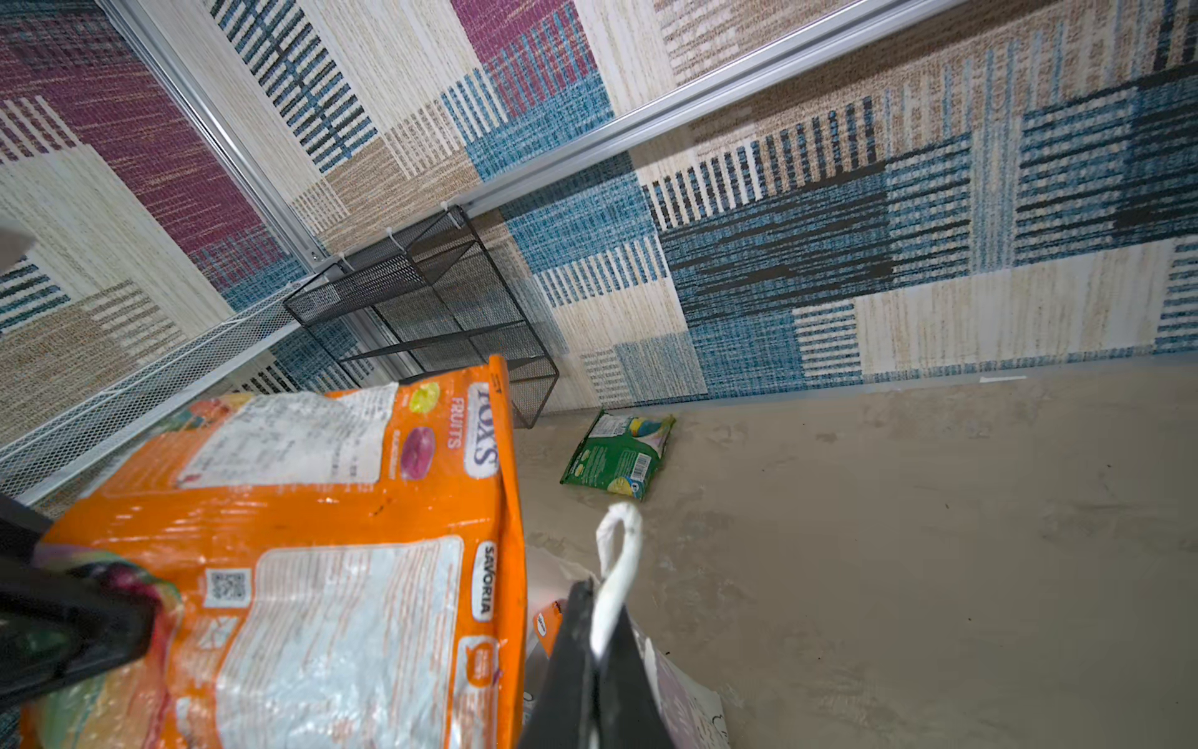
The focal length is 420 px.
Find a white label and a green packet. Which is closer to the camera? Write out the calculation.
White label: at (480, 422), depth ≈ 15.8 cm
Green packet: at (621, 448), depth ≈ 59.6 cm
Compare the depths: 15.8 < 59.6
Answer: white label
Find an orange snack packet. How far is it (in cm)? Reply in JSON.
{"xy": [318, 526], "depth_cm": 13.3}
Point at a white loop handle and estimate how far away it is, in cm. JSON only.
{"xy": [618, 573], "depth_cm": 8.6}
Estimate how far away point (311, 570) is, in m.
0.125
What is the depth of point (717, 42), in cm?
42.0
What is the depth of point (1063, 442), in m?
0.396
